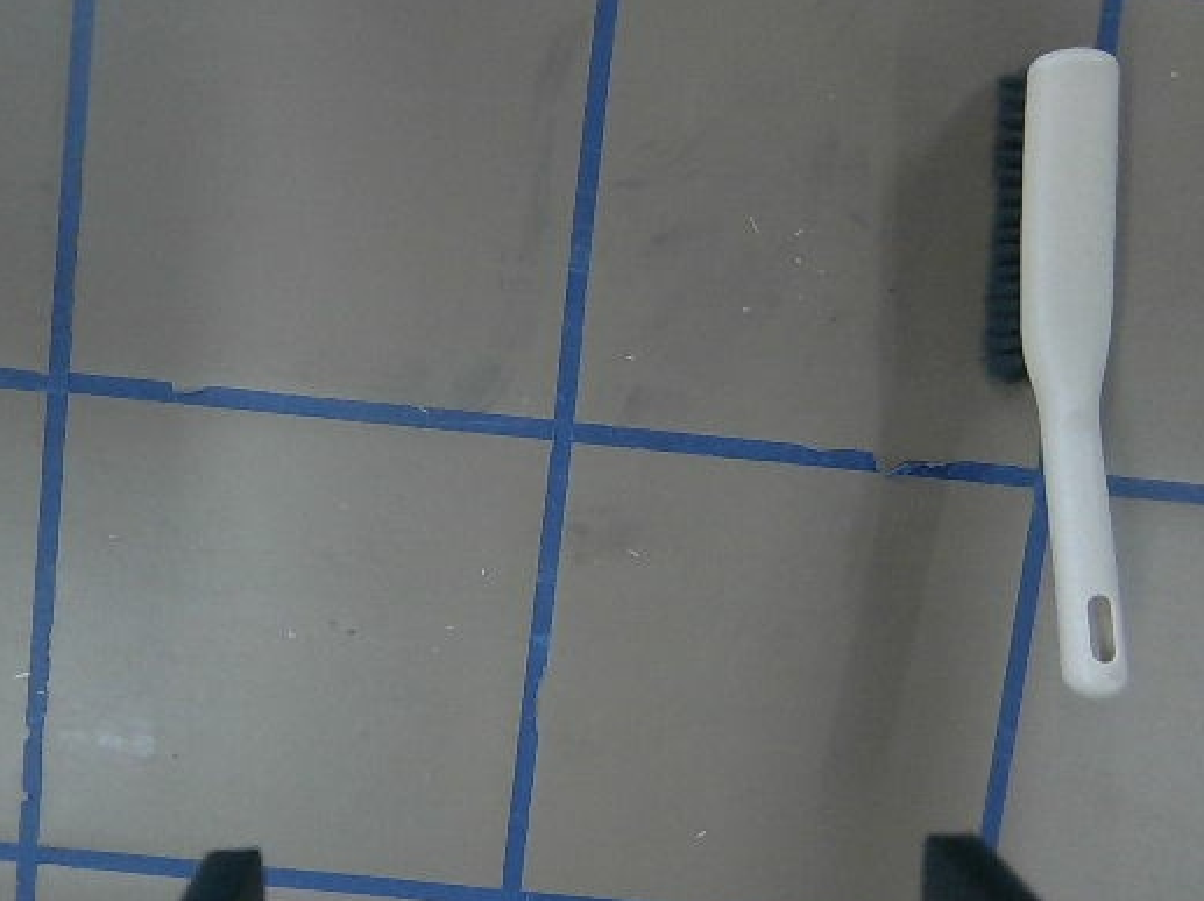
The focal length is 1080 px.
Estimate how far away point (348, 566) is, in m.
0.525
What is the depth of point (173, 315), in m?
0.512
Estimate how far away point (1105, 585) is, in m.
0.446
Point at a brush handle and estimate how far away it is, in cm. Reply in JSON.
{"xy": [1067, 229], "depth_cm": 45.9}
